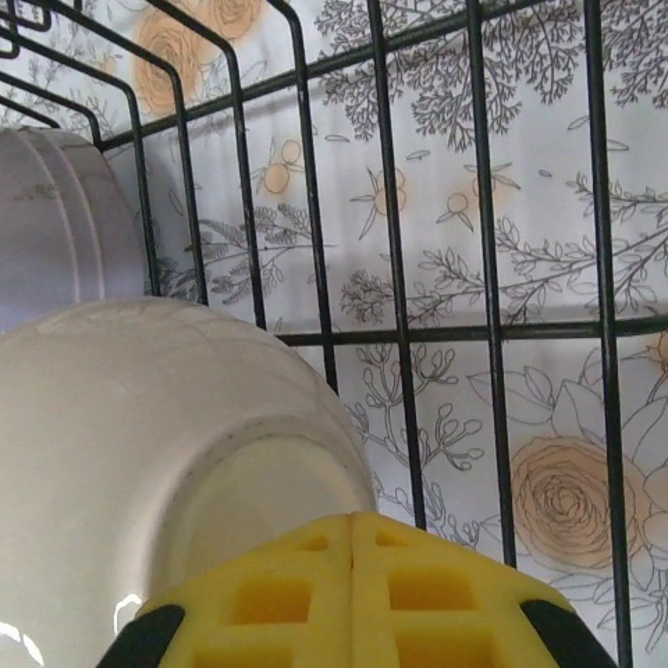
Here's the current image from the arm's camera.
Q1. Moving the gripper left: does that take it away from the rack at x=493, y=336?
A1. Yes.

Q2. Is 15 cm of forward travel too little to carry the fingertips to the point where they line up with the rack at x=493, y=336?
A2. No.

